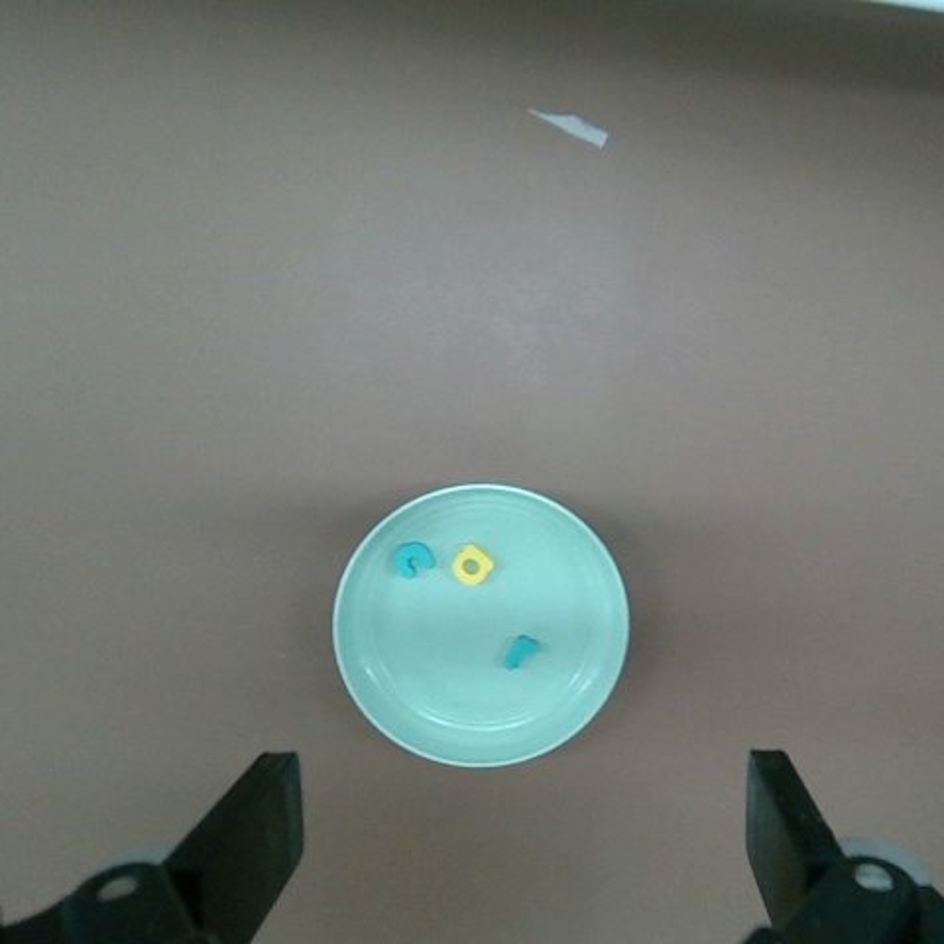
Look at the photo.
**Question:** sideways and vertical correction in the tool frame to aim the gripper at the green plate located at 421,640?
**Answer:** left: 0.097 m and down: 0.081 m

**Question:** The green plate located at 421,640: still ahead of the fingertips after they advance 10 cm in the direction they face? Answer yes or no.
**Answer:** yes

